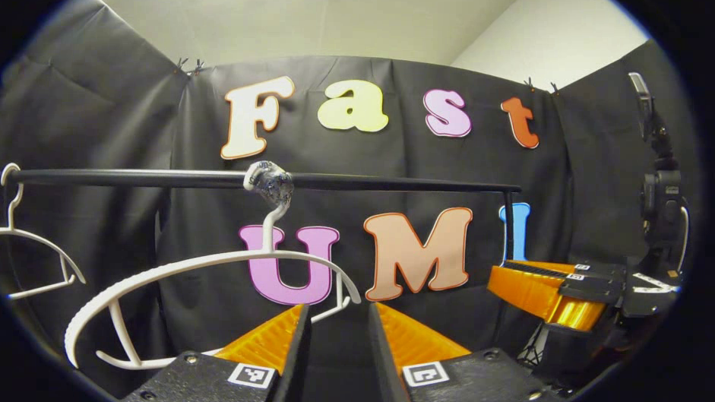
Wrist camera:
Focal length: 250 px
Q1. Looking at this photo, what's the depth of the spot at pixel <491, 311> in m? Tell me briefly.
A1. It's roughly 0.595 m from the lens.

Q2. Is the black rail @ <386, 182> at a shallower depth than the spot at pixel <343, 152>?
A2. yes

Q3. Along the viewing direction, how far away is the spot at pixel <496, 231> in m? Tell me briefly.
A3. I'd estimate 0.723 m.

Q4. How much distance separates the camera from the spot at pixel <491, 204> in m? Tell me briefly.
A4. About 0.755 m from the camera.

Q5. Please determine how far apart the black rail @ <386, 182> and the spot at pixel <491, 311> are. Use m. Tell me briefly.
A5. About 0.640 m apart.

